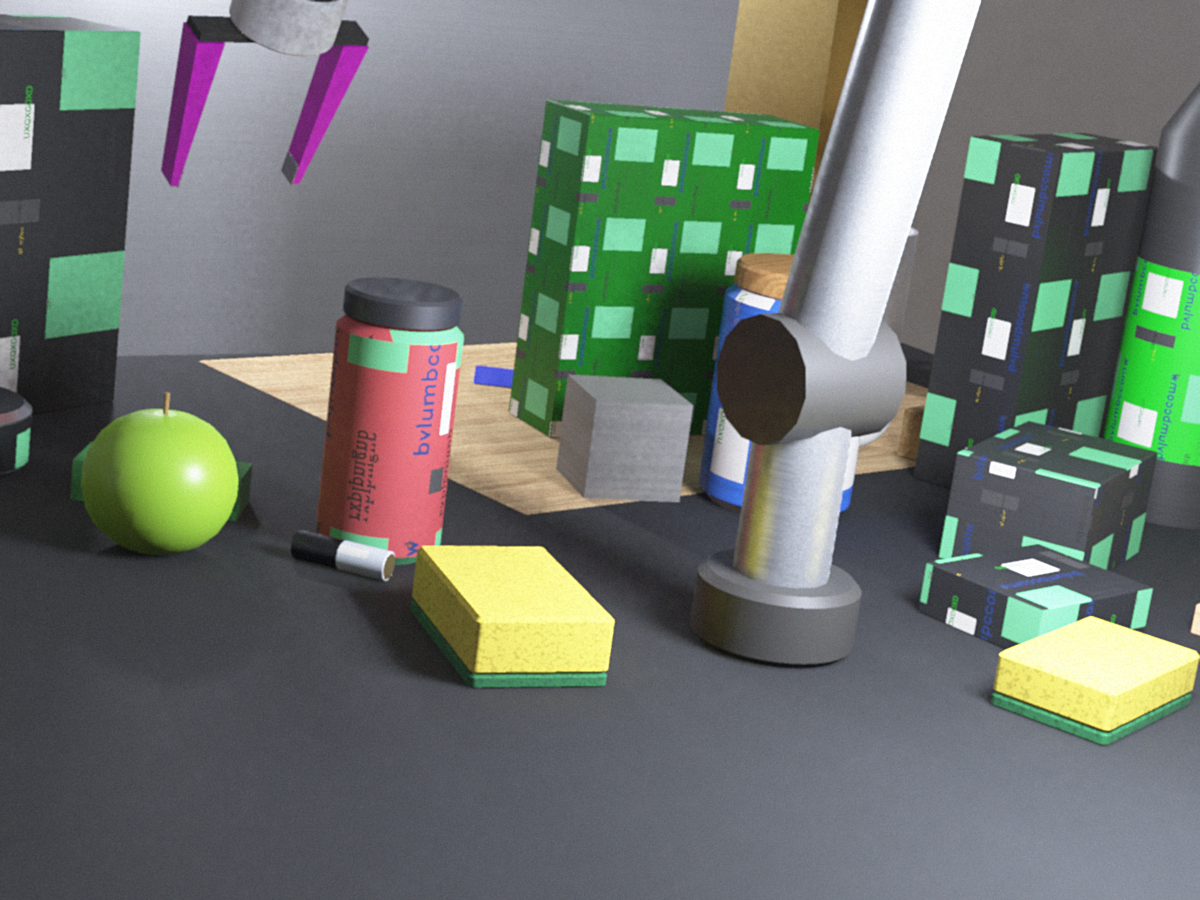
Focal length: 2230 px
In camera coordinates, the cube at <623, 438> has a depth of four feet.
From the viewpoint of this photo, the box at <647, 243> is four feet away.
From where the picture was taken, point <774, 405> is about three feet away.
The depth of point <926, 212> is thirteen feet.
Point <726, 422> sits four feet from the camera.
